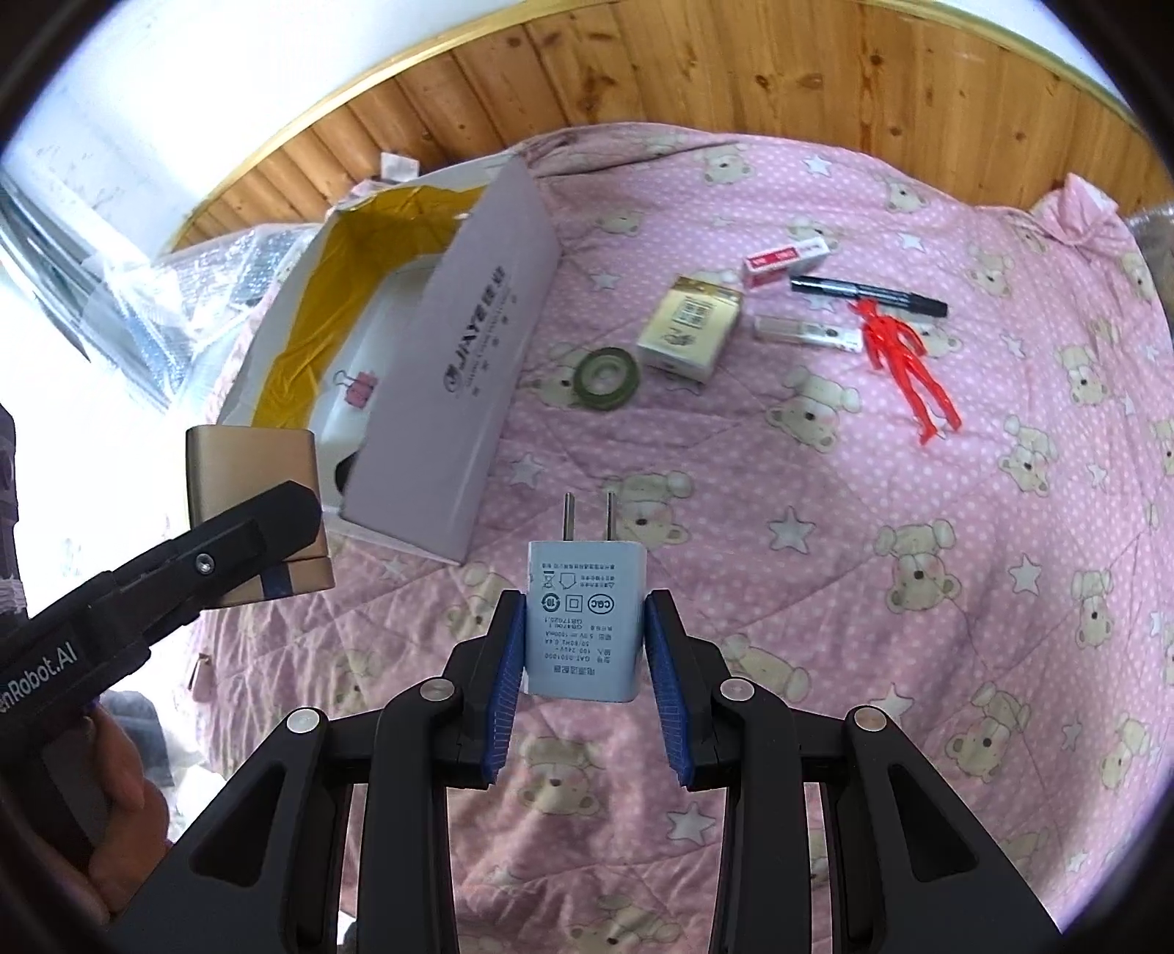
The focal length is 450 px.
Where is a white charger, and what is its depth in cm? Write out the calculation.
Location: (585, 601)
Opposite edges: (527, 593), (643, 599)
Size in the image = sqrt((643 - 527)^2 + (599 - 593)^2) = 116 px
True size: about 3.0 cm
Distance from the camera = focal length * true size / size in the image = 450 * 3.0 / 116 = 11.6 cm
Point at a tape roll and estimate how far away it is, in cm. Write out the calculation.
Location: (605, 382)
Opposite edges: (581, 403), (630, 354)
Size in the image = sqrt((630 - 581)^2 + (403 - 354)^2) = 69 px
True size: about 5.1 cm
Distance from the camera = focal length * true size / size in the image = 450 * 5.1 / 69 = 33.3 cm
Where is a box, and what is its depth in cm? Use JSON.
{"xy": [768, 266], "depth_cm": 28.0}
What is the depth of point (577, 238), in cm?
38.9
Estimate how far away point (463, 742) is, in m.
0.07
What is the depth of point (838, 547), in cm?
23.4
